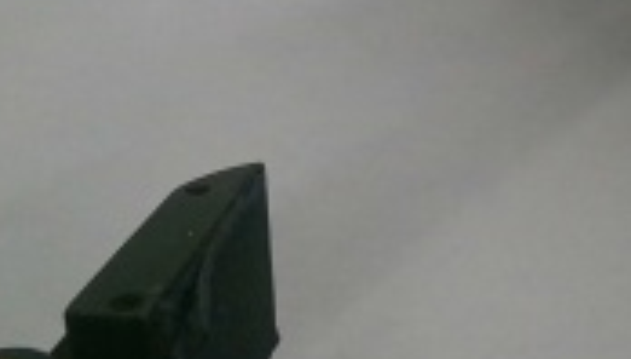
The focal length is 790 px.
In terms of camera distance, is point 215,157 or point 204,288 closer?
point 204,288

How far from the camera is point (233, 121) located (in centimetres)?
19.4

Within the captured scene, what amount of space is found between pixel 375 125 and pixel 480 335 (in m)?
0.06

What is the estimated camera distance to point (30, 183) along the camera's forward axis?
0.17 meters

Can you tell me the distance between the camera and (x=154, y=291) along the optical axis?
2.90 inches

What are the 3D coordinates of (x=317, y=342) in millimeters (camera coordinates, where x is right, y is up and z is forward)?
(1, -35, 171)

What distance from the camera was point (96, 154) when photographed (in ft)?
0.59

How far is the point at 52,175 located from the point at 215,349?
0.340 ft

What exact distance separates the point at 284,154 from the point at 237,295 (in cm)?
10.3

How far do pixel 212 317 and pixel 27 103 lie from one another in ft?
0.38

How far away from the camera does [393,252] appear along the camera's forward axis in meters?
0.19

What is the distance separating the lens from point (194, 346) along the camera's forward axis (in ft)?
0.26

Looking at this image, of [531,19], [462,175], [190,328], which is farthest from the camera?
[531,19]

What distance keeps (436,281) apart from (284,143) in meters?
0.05

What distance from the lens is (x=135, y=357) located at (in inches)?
2.81

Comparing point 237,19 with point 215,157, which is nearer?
point 215,157

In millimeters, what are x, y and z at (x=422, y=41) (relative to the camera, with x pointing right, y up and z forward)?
(31, 39, 224)

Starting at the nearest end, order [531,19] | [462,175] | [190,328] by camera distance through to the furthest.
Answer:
[190,328] < [462,175] < [531,19]

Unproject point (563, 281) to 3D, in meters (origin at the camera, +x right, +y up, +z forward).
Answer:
(0.064, -0.026, 0.194)

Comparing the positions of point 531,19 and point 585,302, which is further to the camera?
point 531,19

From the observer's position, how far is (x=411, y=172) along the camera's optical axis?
0.20m

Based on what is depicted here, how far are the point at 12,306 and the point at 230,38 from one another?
0.278 ft

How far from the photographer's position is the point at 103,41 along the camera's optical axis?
197mm
